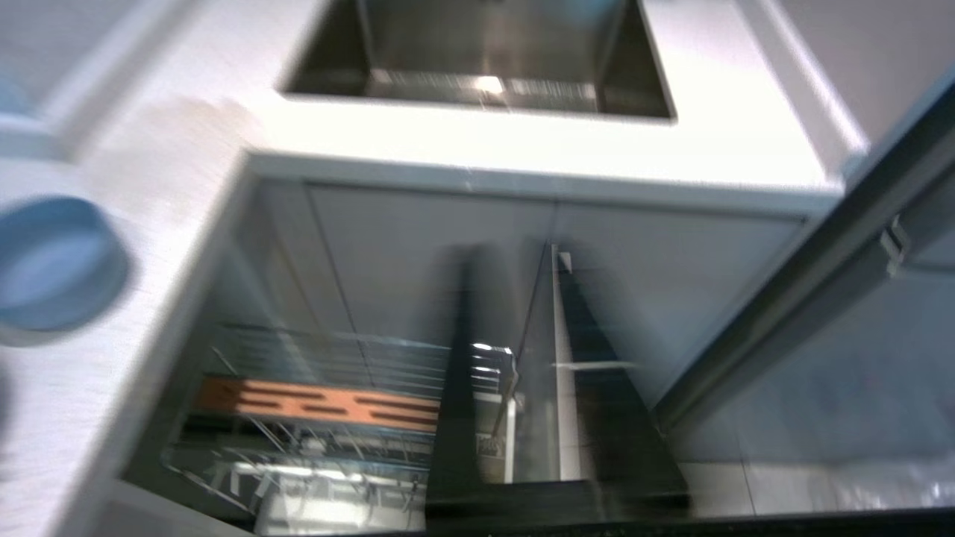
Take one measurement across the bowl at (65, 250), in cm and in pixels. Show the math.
Actual size ≈ 11.5 cm
Edges: (65, 195), (65, 331)
Apparent size = 331 − 195 = 136 px
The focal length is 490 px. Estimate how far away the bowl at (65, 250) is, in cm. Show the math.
Distance = focal length × actual size / apparent size = 490 × 11.5 / 136 = 41.4 cm
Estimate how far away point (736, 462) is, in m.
1.12
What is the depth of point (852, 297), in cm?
60.7
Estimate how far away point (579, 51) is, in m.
0.96
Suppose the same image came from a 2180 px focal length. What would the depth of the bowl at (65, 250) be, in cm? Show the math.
Distance = focal length × actual size / apparent size = 2180 × 11.5 / 136 = 184.3 cm
